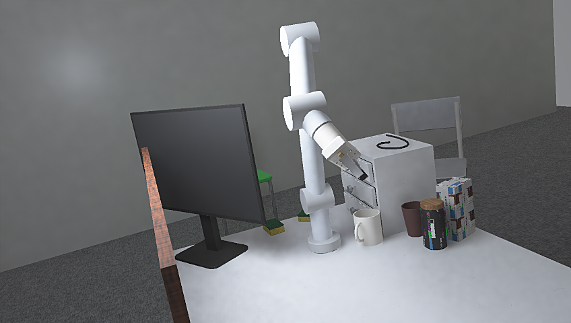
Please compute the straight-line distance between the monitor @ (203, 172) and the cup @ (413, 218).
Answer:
0.67 meters
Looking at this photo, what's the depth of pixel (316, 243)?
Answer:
1.44 meters
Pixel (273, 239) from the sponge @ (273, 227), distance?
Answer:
0.05 meters
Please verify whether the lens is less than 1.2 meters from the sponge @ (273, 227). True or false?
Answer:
false
